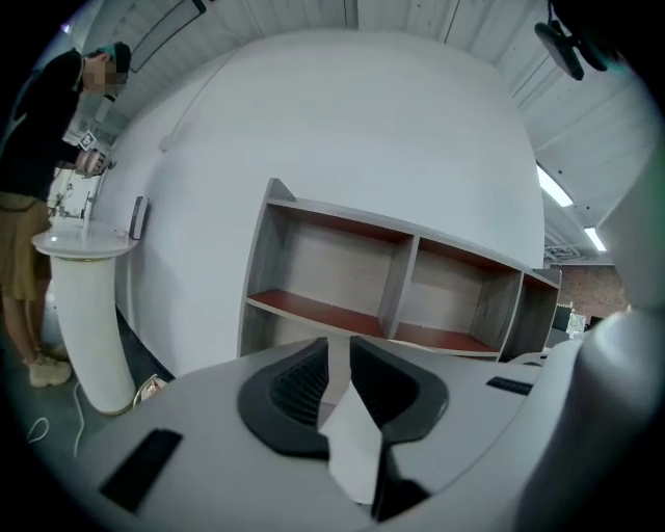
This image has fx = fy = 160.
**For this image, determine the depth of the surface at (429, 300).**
Approximately 39.5 centimeters.

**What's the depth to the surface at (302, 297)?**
42.8 centimeters or so.

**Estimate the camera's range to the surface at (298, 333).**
About 43.5 centimeters from the camera.

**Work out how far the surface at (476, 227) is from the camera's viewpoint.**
Close to 38.1 centimeters.

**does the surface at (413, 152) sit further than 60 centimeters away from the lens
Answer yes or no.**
No

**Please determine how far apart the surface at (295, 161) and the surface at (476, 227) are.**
It's about 60.4 centimeters.

